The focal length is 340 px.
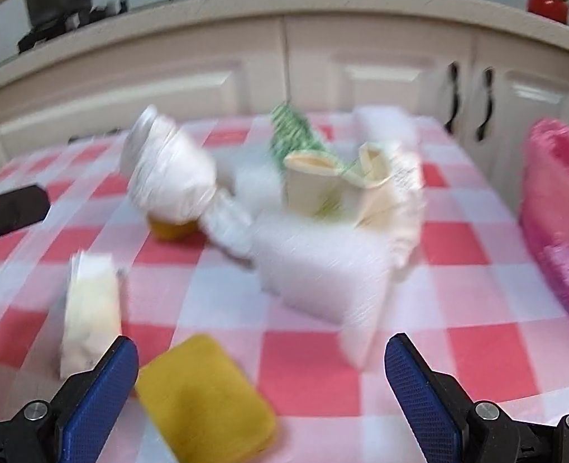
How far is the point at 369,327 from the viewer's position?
0.484ft

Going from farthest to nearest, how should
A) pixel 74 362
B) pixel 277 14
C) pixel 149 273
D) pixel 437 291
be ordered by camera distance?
1. pixel 277 14
2. pixel 149 273
3. pixel 437 291
4. pixel 74 362

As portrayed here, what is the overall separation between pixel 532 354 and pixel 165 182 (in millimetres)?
273

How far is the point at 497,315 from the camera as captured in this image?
0.643ft

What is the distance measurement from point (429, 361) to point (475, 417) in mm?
120

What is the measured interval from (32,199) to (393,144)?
25.6 centimetres

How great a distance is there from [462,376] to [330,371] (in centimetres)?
7.8

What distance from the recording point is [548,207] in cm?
22.0

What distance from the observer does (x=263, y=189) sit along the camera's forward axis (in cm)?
24.6

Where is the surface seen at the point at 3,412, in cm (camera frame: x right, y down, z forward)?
(-18.7, 11.9, 14.8)

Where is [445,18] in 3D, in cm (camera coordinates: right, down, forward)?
(24.3, -31.5, 39.8)

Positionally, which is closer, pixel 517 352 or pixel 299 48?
pixel 517 352

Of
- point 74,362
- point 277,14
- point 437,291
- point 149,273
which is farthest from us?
point 277,14

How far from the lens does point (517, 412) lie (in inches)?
5.55

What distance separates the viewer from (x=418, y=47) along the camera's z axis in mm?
438

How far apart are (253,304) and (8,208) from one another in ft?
0.515

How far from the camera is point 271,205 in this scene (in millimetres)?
246

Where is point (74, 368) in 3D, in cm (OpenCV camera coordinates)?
(-12.5, 8.1, 16.7)

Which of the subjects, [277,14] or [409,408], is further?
[277,14]

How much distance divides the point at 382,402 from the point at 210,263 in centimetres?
15.8

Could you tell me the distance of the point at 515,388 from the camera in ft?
0.502

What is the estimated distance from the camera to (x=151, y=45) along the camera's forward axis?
1.493 feet
